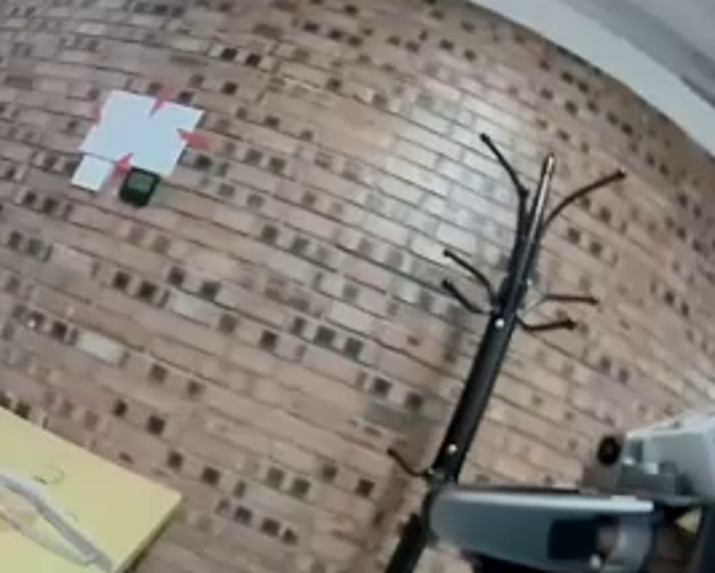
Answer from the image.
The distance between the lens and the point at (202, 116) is 41 inches.
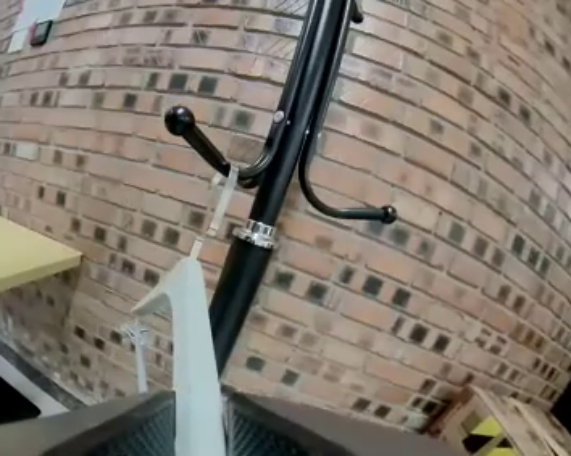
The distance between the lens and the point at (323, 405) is 23 inches.
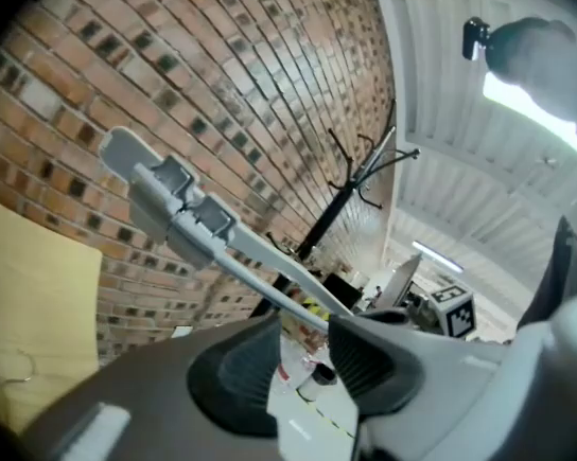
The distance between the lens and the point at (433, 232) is 100 inches.
